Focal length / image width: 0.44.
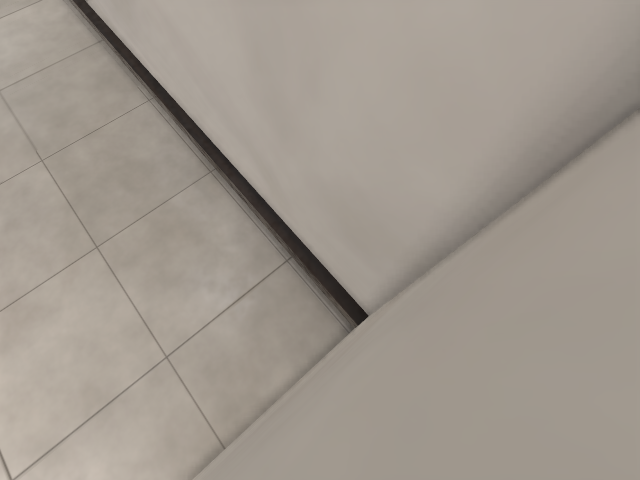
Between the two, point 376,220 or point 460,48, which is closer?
point 460,48

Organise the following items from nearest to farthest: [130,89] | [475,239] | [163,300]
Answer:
[475,239] → [163,300] → [130,89]

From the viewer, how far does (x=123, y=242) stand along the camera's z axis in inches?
39.26

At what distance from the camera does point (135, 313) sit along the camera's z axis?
0.915 metres

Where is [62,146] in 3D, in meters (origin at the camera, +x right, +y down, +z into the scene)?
(-0.980, -0.356, 1.136)

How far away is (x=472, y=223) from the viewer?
0.252m

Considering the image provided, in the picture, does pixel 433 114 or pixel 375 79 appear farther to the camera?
pixel 375 79

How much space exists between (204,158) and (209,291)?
50.7 centimetres

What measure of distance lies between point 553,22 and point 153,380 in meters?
1.044

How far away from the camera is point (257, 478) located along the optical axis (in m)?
0.092

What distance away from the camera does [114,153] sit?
112.5 cm

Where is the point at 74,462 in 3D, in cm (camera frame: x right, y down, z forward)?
(-64.1, 58.1, 77.9)

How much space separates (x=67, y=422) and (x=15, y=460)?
0.458 ft

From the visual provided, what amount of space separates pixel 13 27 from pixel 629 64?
2178 mm

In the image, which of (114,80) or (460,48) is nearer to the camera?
(460,48)

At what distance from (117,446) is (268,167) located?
0.836 meters

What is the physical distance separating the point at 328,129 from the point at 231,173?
70.8cm

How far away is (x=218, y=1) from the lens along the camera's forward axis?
0.354 m

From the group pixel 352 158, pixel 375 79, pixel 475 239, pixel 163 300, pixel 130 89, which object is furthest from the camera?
pixel 130 89

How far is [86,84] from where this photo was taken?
4.095 ft

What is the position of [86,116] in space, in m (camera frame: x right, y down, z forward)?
(-0.929, -0.491, 1.188)

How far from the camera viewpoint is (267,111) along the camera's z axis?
45.3 cm

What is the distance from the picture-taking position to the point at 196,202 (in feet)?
3.448
